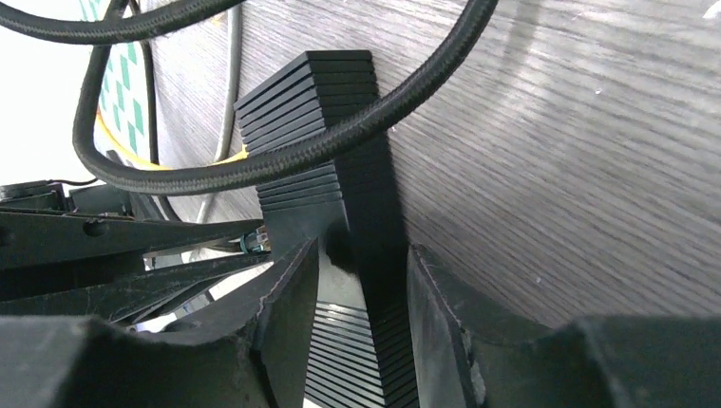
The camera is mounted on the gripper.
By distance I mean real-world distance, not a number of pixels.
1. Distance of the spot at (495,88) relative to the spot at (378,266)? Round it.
0.07 m.
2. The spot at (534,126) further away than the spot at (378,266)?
No.
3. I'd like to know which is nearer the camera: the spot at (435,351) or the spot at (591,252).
The spot at (435,351).
